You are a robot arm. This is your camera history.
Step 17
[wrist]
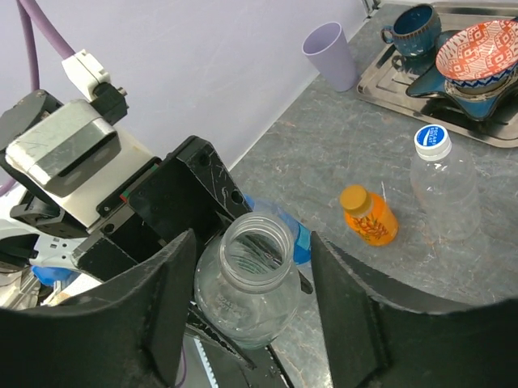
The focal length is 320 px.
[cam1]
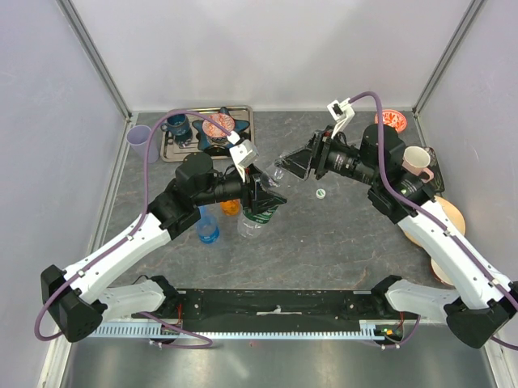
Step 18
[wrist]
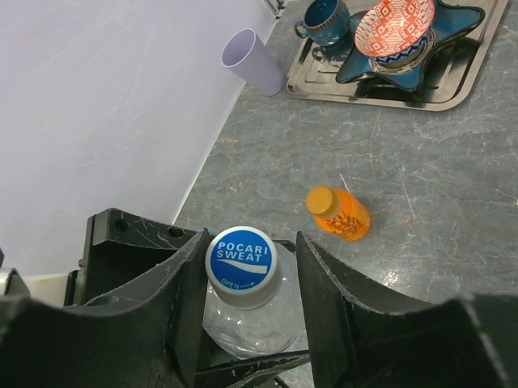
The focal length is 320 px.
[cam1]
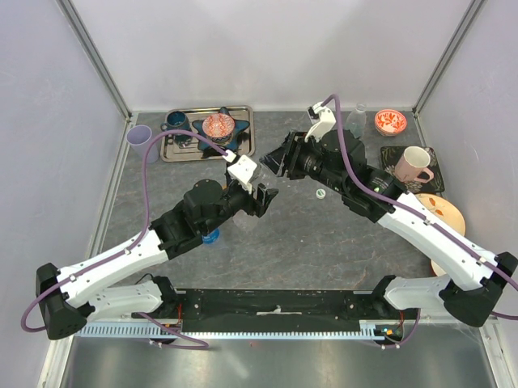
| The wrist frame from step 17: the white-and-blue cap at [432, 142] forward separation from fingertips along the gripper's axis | 0.152 m |
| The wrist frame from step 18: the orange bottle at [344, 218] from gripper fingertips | 0.294 m |
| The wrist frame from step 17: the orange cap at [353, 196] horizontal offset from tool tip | Right: 0.134 m |
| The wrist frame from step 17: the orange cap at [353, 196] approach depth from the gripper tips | 0.197 m |
